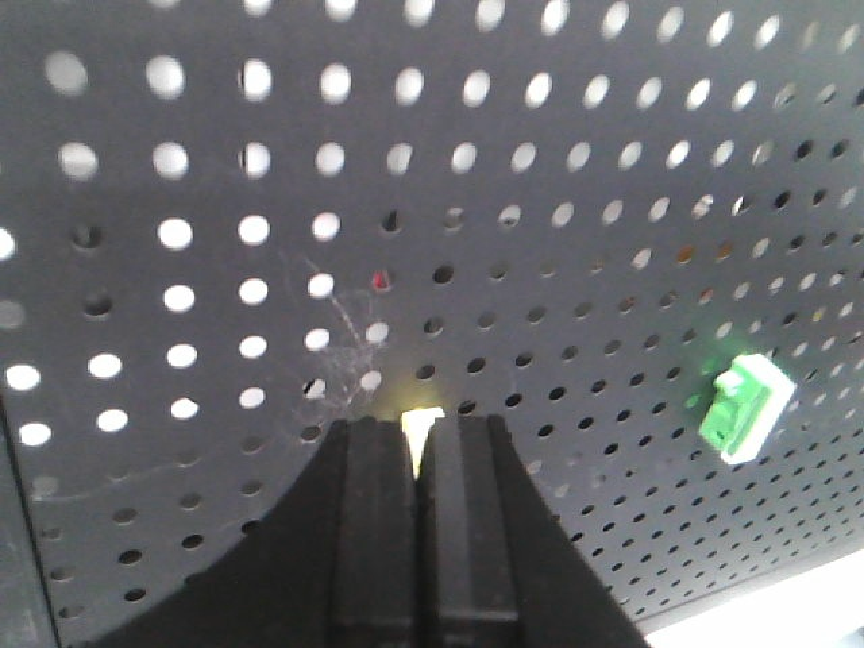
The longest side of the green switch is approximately 3.9 centimetres.
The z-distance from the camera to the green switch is 23.6 centimetres.
